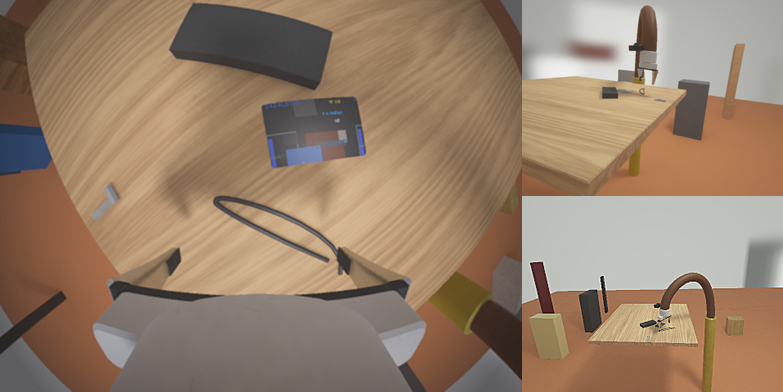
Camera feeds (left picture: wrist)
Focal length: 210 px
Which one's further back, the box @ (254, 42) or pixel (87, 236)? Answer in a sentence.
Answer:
For the box @ (254, 42) versus pixel (87, 236), the deeper object is pixel (87, 236).
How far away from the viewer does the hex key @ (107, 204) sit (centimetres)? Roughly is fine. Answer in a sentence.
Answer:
As far as I can tell, the hex key @ (107, 204) is 17 cm from the camera.
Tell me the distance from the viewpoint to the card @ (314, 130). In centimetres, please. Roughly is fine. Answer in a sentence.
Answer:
The card @ (314, 130) lies at roughly 17 cm from the camera.
